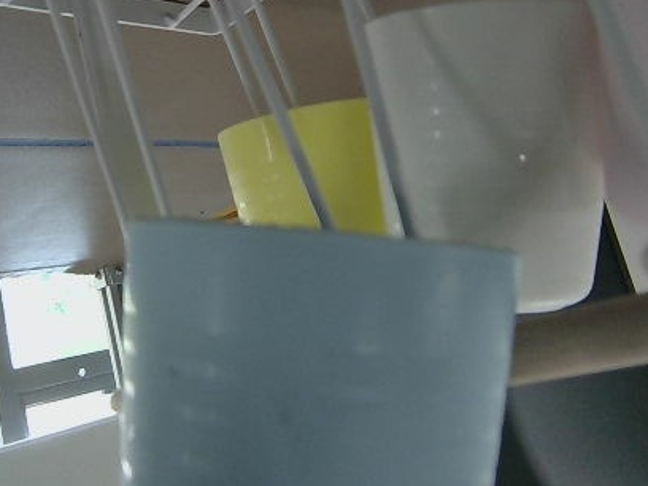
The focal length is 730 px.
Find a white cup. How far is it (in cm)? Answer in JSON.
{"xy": [316, 375], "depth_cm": 8.8}
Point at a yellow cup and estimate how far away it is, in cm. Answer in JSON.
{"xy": [335, 129], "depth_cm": 24.0}
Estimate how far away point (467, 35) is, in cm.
18.7
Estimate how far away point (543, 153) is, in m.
0.186
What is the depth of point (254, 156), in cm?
25.7
